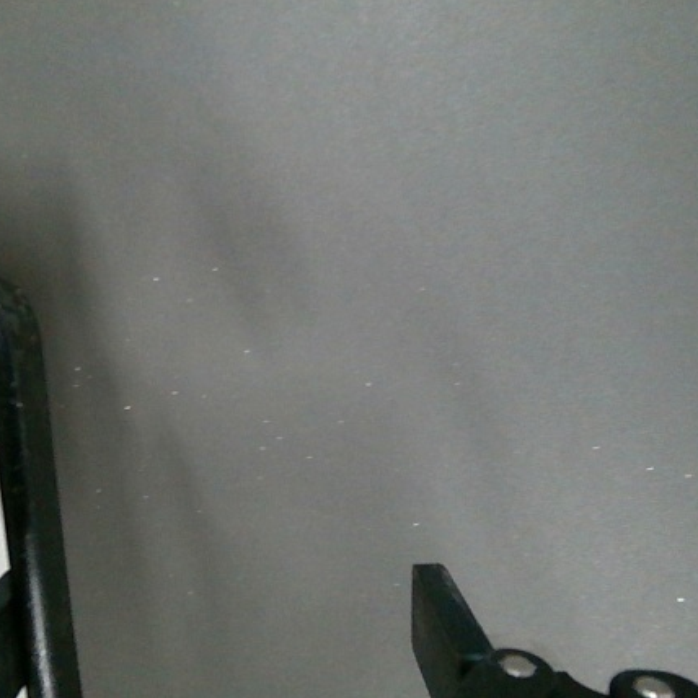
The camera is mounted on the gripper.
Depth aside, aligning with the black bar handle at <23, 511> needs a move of 38 mm to the left and 38 mm up.
